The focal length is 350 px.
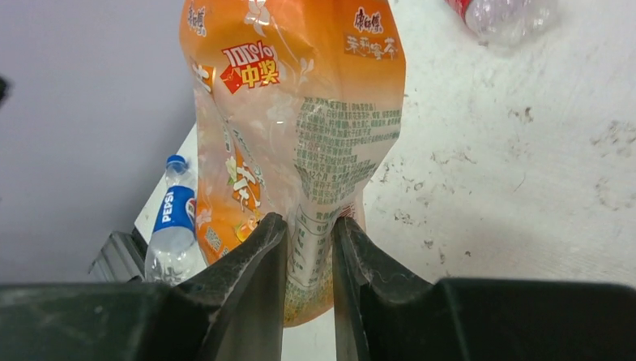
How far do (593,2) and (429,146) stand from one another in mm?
182

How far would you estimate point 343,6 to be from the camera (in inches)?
3.97

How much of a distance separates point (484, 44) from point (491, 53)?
16 millimetres

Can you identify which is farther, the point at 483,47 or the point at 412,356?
the point at 483,47

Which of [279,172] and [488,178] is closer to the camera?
[279,172]

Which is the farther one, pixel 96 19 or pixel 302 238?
pixel 96 19

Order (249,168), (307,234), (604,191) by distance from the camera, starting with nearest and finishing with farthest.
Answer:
(307,234)
(249,168)
(604,191)

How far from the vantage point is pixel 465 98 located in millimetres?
336

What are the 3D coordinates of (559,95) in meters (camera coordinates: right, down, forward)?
(0.198, -0.070, 0.285)

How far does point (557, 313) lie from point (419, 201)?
298mm

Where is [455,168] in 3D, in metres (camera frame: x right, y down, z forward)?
(0.123, -0.011, 0.314)

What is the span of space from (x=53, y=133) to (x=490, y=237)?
624 mm

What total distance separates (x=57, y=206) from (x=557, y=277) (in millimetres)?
689

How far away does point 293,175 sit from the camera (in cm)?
11.6

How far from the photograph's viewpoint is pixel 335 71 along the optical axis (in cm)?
9.9

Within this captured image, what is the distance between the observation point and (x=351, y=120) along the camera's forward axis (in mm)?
106

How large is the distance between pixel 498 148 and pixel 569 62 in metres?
0.092

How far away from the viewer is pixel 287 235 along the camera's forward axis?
5.18 inches

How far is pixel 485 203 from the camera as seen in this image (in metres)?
0.286

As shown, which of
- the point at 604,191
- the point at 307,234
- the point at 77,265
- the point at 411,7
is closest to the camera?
the point at 307,234

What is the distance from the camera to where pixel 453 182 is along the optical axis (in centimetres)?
30.9

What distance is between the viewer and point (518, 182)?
0.908 feet

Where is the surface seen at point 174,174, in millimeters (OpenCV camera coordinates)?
(-235, -9, 576)
